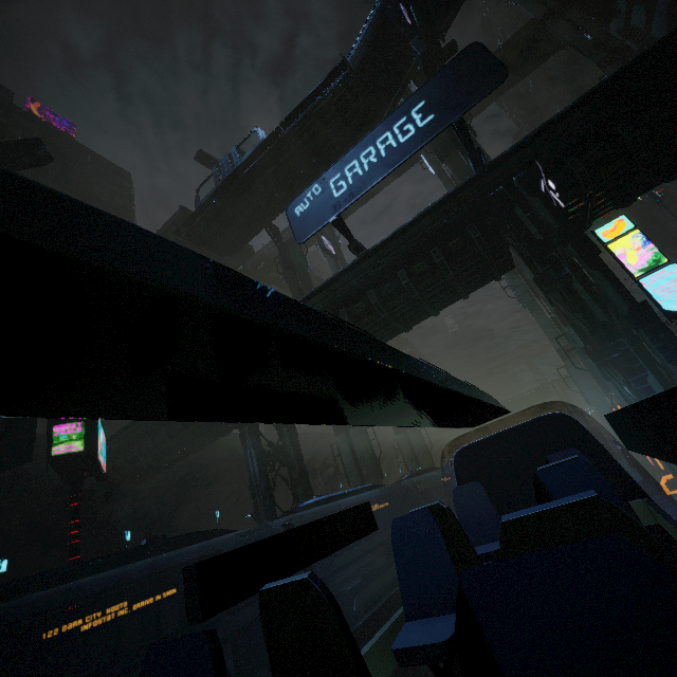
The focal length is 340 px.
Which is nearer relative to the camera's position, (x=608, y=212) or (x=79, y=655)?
(x=79, y=655)

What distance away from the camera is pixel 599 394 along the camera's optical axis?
24.7m

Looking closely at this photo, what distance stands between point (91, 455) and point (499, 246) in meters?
13.8

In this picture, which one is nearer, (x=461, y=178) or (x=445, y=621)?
(x=445, y=621)

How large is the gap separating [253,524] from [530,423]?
28.6 metres

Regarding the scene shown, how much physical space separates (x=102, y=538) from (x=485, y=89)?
27.6 meters

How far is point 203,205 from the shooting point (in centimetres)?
2859

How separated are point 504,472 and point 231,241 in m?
31.5

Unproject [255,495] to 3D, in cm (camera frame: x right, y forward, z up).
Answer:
(-346, 1409, -654)

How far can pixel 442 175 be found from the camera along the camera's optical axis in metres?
35.9

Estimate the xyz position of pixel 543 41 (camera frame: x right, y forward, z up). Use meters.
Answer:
(22.37, 37.00, 32.43)

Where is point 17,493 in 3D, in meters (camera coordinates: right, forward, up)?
(-16.69, 17.59, -8.05)

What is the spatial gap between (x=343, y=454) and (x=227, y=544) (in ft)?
38.2

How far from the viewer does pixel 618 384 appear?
32.8 ft

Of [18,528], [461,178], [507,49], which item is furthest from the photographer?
[507,49]

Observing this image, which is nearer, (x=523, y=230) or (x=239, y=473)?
(x=523, y=230)

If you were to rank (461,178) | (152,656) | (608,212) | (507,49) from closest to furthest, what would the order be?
(152,656) < (608,212) < (461,178) < (507,49)

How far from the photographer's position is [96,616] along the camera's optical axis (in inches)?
185

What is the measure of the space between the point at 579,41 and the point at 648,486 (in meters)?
38.0

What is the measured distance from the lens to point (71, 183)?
44.7 meters

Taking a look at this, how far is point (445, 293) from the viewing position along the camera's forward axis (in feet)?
40.9

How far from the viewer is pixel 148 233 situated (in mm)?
738

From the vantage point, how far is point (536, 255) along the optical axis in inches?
401
